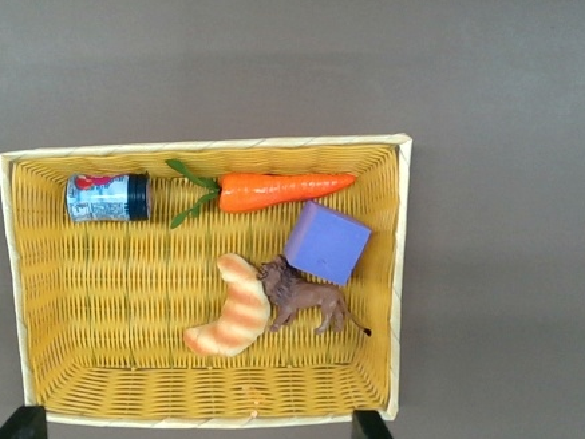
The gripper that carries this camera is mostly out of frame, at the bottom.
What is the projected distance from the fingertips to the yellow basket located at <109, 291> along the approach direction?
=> 40.8 cm
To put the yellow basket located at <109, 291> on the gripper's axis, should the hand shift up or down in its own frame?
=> down
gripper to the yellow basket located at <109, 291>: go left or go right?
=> left
